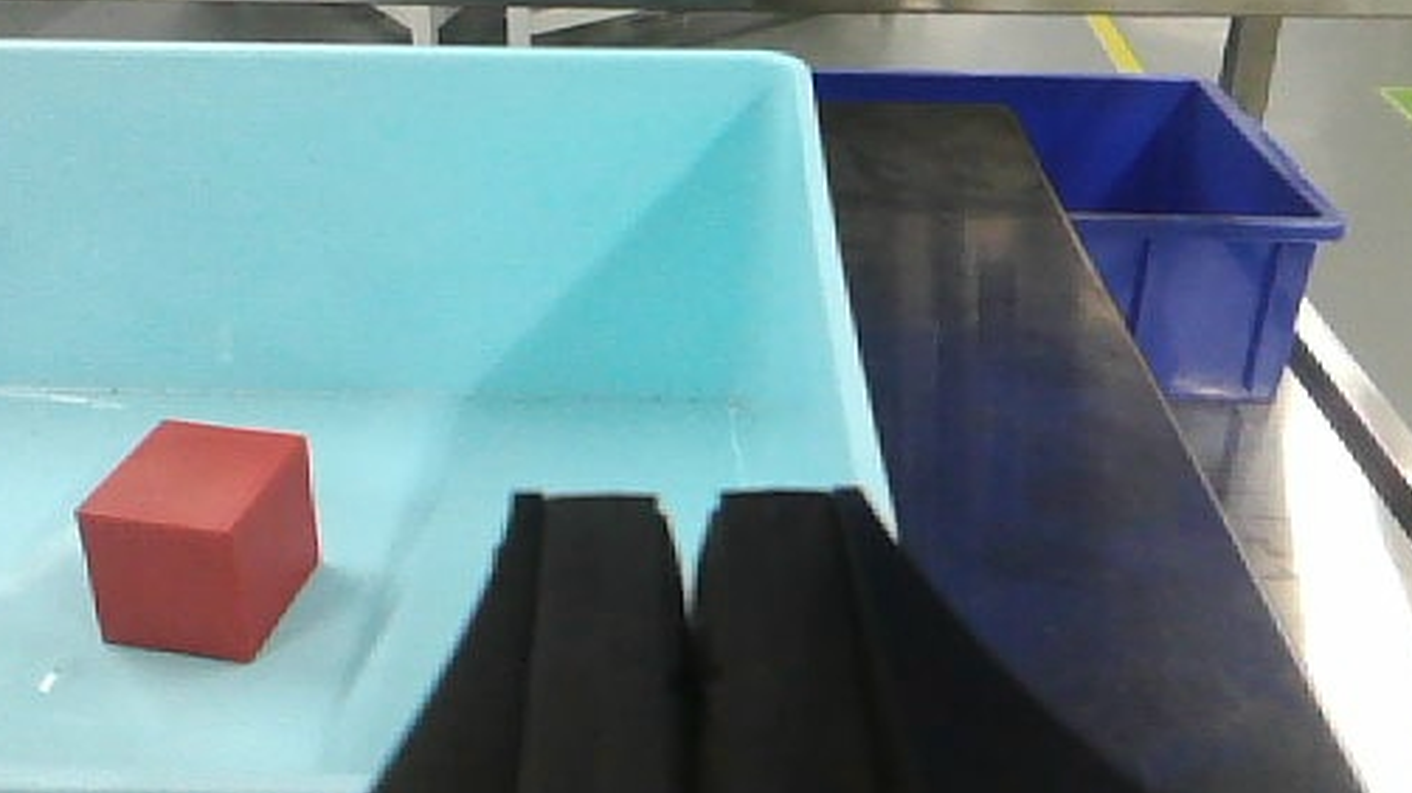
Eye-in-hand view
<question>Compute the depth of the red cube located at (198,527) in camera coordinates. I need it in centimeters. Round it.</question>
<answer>27 cm</answer>
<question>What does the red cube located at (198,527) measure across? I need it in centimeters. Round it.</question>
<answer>5 cm</answer>
